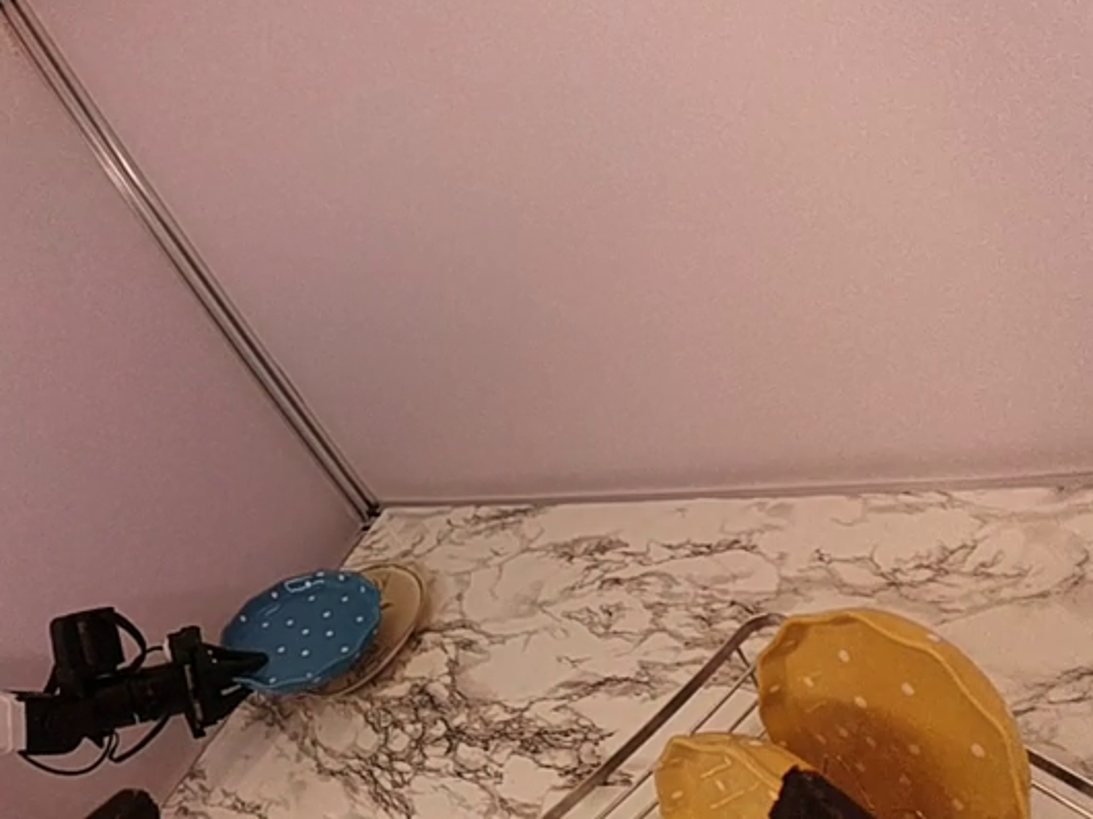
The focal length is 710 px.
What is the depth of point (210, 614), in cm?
92.2
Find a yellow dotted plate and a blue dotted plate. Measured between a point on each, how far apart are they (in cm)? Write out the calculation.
Yellow dotted plate: at (867, 696), depth ≈ 32.7 cm
Blue dotted plate: at (313, 624), depth ≈ 77.1 cm
Offset in the image plane ≈ 38.3 cm
Depth offset = 77.1 - 32.7 = 44.4 cm
Total distance = sqrt(offset in the image plane^2 + depth offset^2) = sqrt(38.3^2 + 44.4^2) = 58.6 cm
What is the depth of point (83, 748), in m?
0.750
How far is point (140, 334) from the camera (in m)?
0.868
